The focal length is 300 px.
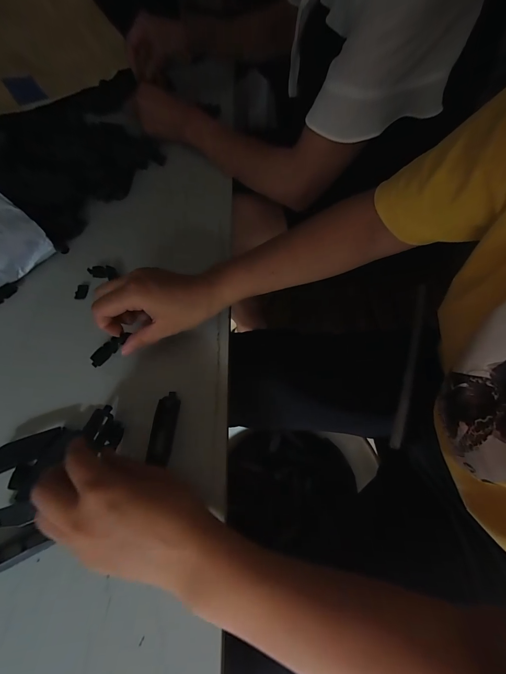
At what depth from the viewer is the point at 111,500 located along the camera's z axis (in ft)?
0.629

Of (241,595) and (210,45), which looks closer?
(241,595)

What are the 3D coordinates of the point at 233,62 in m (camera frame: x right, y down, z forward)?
(-0.044, -0.614, 0.676)

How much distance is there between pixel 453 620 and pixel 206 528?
6.18 inches

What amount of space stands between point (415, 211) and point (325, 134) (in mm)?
177

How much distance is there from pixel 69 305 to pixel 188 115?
0.342 m

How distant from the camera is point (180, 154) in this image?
19.41 inches

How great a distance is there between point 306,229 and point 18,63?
77.7 centimetres

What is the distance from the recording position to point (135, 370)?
31.9 cm

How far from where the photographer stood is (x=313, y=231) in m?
0.318

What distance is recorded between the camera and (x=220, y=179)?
0.469 meters

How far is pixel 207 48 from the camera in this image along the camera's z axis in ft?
2.077

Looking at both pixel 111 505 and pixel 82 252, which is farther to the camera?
pixel 82 252

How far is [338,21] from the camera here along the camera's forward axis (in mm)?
333

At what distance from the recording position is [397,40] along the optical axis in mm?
290

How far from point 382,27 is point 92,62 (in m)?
0.650

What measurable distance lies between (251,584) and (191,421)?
0.476 feet

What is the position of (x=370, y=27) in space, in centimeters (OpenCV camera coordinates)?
(11.5, -30.4, 29.7)

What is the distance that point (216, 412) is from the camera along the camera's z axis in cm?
30.4

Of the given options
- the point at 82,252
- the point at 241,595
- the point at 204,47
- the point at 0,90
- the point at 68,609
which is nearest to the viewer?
the point at 241,595

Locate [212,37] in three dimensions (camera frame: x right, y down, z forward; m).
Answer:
(-0.083, -0.616, 0.622)

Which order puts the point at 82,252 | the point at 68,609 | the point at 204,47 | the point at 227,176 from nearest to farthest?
the point at 68,609 < the point at 82,252 < the point at 227,176 < the point at 204,47

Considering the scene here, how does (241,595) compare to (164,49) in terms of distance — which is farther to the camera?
(164,49)
